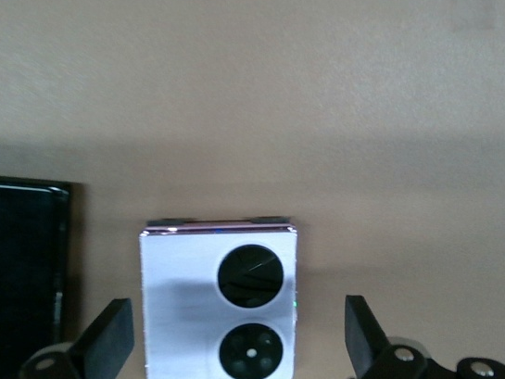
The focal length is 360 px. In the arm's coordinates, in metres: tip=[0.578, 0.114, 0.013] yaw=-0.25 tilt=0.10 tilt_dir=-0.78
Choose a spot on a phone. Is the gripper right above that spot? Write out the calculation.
Phone: at (220, 303)
Where the gripper would land: (240, 294)
Offset right in the image ≈ -0.009 m
Offset up in the image ≈ -0.003 m
Image right, in the arm's axes = (cos(yaw), sin(yaw)) = (cos(-0.25), sin(-0.25)) = (0.969, -0.247)
Image up, in the arm's axes = (-sin(yaw), cos(yaw)) = (0.247, 0.969)
Move = offset right × image right + offset up × image up = -0.009 × (0.969, -0.247) + (-0.003) × (0.247, 0.969) = (-0.009, -0.001) m
Target = tip + move = (0.578, 0.114) + (-0.009, -0.001) = (0.569, 0.113) m
Distance to move = √((-0.009)² + (-0.001)²) = 0.009 m
Lined up (within 0.02 m)? 0.009 < 0.02, so yes
